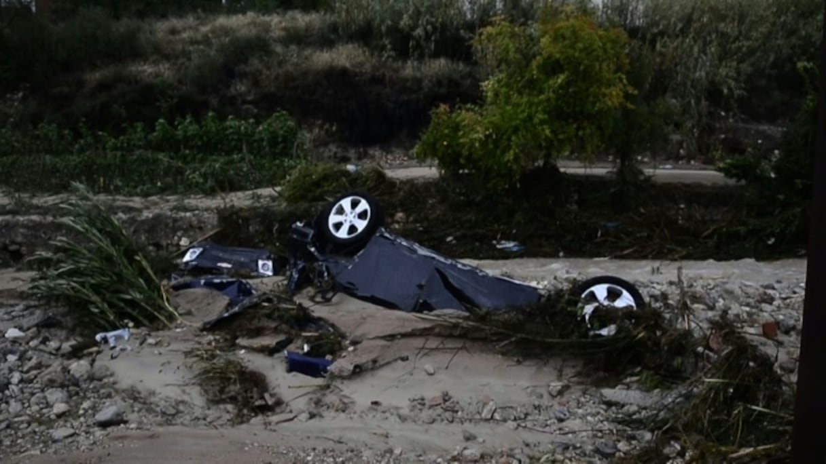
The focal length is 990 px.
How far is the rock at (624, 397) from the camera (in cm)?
680.5
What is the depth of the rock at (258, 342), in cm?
776.6
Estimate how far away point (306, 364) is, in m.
7.26
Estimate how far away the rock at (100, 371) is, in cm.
731.2
